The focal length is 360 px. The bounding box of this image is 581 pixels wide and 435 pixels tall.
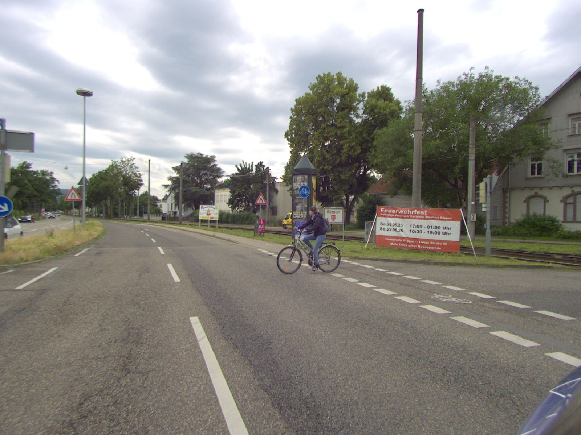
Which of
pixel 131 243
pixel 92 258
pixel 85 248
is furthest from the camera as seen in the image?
pixel 131 243

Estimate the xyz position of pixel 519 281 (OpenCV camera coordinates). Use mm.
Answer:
(5267, 1421, 8643)

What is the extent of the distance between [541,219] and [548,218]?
483 mm

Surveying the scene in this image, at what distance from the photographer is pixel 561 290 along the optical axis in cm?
771

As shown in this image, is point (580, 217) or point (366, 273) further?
point (580, 217)

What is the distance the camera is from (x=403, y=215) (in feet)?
52.7

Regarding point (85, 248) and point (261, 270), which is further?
point (85, 248)

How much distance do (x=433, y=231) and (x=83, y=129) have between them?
24.0m

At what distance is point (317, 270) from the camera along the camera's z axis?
9543 millimetres

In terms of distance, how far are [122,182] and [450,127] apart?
59657 millimetres

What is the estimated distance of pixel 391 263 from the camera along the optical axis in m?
11.8

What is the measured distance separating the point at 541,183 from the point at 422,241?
28.3 m

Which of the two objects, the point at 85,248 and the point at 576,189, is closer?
the point at 85,248

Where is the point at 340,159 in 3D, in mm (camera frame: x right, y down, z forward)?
(7001, -7985, 51616)

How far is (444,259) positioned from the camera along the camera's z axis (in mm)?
12521

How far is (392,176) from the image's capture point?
40.9 metres

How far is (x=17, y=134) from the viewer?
10.5 m

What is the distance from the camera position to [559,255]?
18035mm

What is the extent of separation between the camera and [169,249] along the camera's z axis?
15.0 metres

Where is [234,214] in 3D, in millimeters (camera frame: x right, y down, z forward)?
(-10709, -522, 67920)

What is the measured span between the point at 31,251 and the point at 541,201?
41.8m

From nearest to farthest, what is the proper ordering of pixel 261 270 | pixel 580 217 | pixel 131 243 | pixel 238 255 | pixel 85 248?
1. pixel 261 270
2. pixel 238 255
3. pixel 85 248
4. pixel 131 243
5. pixel 580 217

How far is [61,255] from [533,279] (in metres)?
14.2
